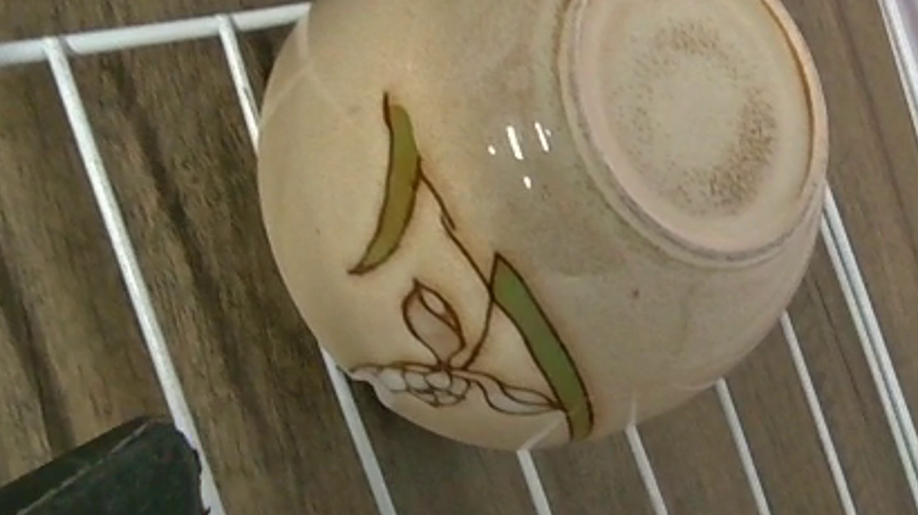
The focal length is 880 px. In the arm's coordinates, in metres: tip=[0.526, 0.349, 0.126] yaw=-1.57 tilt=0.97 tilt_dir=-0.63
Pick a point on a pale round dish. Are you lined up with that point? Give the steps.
Pale round dish: pixel (542, 151)
Going straight down, the gripper lands at: (268, 444)
Offset right in the picture ≈ 0.010 m
Offset up in the picture ≈ 0.044 m
Picture right, in the arm's axes = (cos(yaw), sin(yaw)) = (cos(-1.57), sin(-1.57)) = (0.001, -1.000)
Picture up, in the arm's axes = (-sin(yaw), cos(yaw)) = (1.000, 0.001)
Move = offset right × picture right + offset up × picture up = 0.010 × (0.001, -1.000) + 0.044 × (1.000, 0.001) = (0.044, -0.010) m
New position = tip + move = (0.526, 0.349) + (0.044, -0.010) = (0.570, 0.339) m
Length of the move = √(0.044² + (-0.010)²) = 0.045 m
Lined up (within 0.02 m)? 0.045 ≥ 0.02, so no
